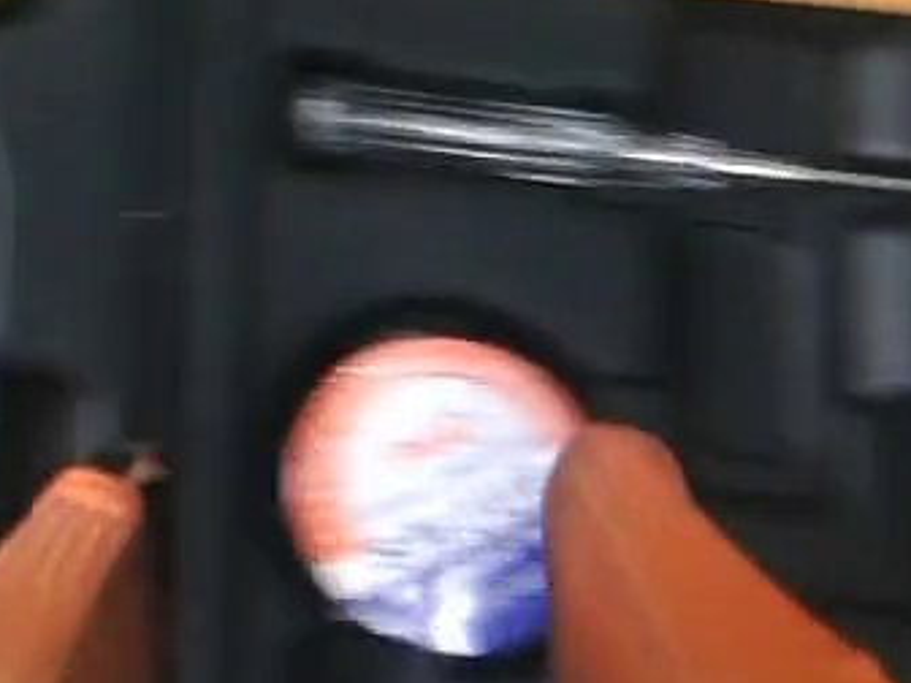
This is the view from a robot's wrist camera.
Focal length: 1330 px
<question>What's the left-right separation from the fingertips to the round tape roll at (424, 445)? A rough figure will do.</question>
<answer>right 1 centimetre</answer>
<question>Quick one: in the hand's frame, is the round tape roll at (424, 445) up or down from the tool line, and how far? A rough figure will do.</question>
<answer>down 4 centimetres</answer>
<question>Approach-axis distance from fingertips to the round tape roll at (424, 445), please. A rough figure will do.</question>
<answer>~8 centimetres</answer>
